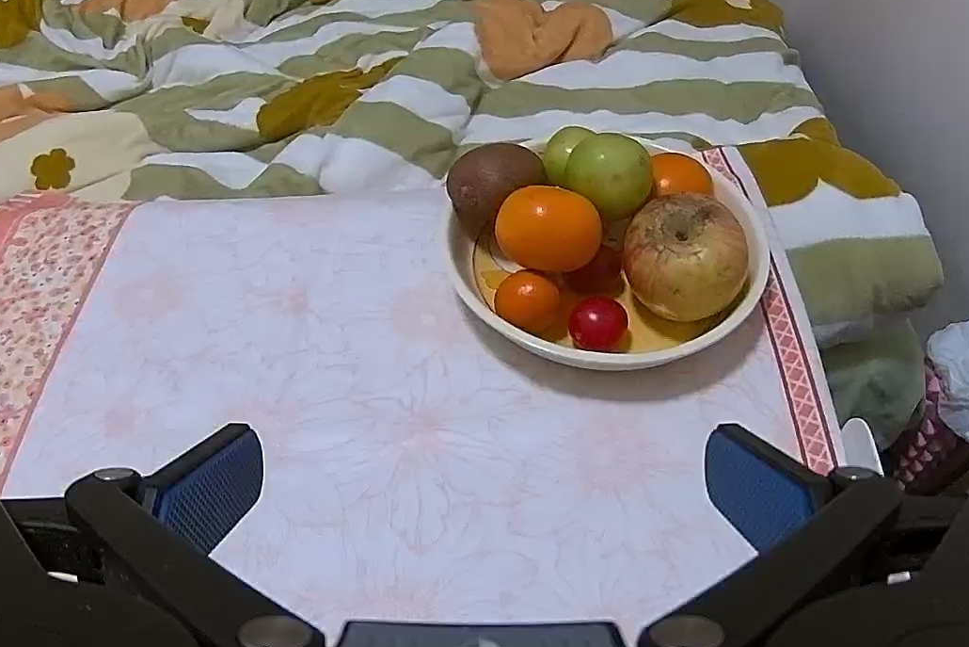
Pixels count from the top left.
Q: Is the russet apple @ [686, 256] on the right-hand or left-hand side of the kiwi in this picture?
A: Right.
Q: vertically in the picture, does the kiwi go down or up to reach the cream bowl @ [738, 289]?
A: Down.
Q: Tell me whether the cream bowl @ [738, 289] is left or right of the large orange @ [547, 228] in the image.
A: Right.
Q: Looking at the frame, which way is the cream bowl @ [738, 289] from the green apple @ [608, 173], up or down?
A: Down.
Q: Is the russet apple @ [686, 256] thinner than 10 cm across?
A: Yes.
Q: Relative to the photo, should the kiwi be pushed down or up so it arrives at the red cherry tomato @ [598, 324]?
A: Down.
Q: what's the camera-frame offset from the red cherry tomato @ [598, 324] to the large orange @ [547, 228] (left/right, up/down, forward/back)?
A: 2.8 cm left, 5.1 cm up and 0.1 cm forward.
